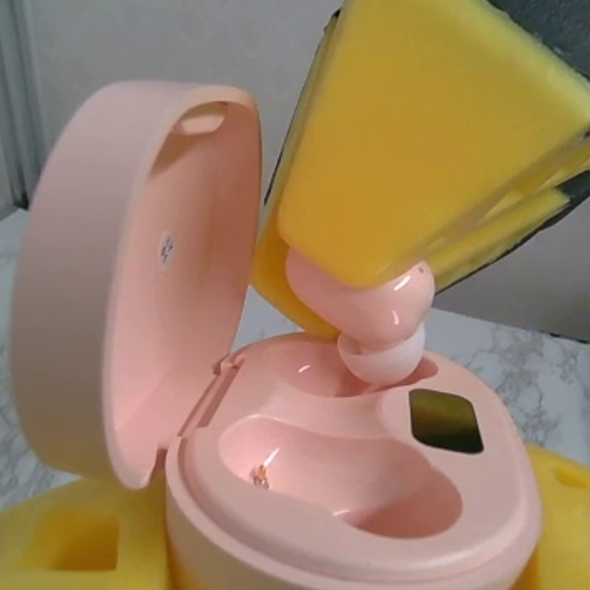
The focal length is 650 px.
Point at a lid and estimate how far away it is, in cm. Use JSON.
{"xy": [138, 195], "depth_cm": 5.2}
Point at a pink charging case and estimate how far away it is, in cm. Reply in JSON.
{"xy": [348, 547], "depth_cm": 5.3}
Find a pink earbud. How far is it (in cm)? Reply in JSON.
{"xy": [378, 319], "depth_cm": 8.3}
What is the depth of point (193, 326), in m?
0.093
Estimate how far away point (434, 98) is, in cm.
7.4
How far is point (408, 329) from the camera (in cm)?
8.5
